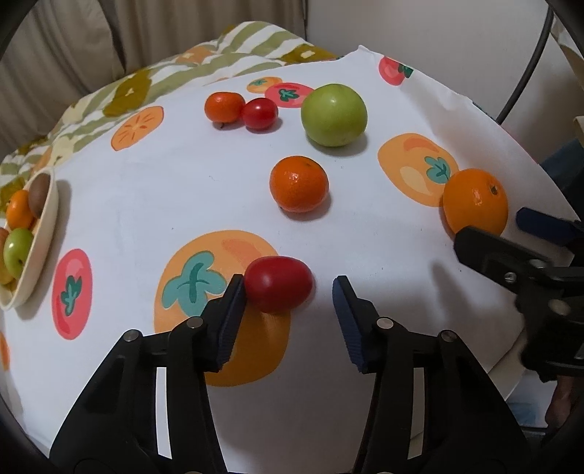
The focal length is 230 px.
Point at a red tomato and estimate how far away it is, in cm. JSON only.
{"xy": [278, 283], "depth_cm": 10.6}
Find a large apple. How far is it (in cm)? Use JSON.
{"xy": [333, 114], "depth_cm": 14.5}
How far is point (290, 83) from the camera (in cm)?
23.9
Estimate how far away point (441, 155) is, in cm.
17.8
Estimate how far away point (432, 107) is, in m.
0.183
